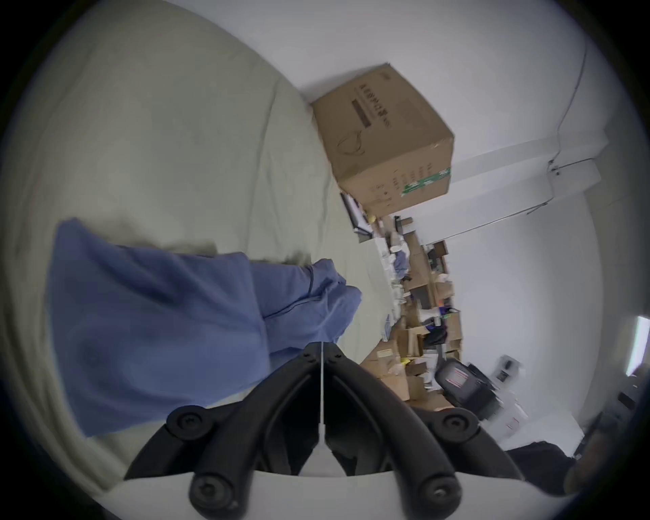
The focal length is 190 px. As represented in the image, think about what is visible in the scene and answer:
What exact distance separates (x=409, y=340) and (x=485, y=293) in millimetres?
2354

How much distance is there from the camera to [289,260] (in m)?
0.33

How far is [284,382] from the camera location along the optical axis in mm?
69

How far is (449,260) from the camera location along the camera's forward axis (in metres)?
2.72

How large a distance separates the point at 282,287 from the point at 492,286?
139.83 inches

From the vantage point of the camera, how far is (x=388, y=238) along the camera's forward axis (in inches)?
46.79

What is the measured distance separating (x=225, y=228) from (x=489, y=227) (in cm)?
358.7

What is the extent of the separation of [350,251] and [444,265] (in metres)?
2.83

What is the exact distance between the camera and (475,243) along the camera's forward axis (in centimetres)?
251.4

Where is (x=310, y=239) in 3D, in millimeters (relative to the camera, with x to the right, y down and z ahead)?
(-32, -46, 408)

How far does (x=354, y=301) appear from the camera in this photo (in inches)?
12.65

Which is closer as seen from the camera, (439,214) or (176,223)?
(176,223)

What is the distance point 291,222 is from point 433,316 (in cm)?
188.0

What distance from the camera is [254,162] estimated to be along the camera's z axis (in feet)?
1.01

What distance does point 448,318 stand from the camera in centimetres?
215.2

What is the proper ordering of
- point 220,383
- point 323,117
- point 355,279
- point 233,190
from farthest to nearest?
point 323,117
point 355,279
point 233,190
point 220,383

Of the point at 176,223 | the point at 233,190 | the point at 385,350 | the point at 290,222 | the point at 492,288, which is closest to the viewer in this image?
the point at 176,223

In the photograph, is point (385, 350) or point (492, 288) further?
point (492, 288)

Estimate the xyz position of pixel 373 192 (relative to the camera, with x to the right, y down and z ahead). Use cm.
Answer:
(22.1, -31.6, 83.9)

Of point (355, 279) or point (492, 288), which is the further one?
point (492, 288)

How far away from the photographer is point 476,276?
2508mm

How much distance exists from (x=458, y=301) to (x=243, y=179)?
11.170ft

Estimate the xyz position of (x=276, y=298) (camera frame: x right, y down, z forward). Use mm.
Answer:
(-63, 48, 238)
